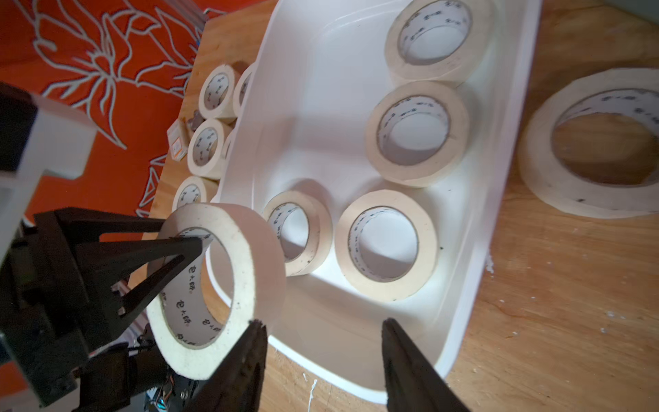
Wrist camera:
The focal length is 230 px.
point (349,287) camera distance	30.7 cm
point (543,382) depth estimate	20.9 cm
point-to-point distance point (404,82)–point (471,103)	8.3 cm
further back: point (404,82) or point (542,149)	Point (404,82)
